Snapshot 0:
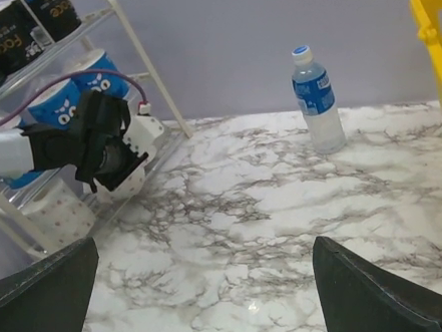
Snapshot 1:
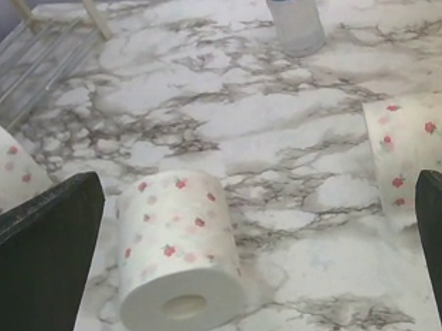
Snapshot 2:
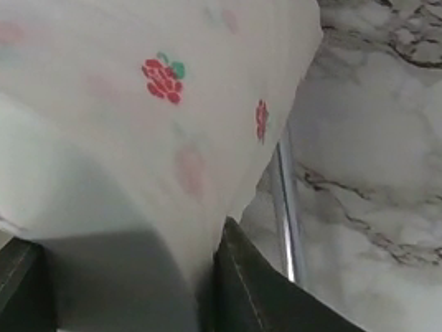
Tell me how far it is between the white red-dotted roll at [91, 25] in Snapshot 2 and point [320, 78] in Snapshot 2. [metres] Looks like 0.144 meters.
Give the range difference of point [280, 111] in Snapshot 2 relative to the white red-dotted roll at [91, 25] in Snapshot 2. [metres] My estimate is 0.048 meters.
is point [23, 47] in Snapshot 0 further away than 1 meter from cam No.
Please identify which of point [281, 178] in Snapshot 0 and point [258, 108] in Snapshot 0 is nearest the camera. It looks like point [281, 178] in Snapshot 0 is nearer.
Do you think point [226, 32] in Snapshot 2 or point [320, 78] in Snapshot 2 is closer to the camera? Point [226, 32] in Snapshot 2 is nearer.
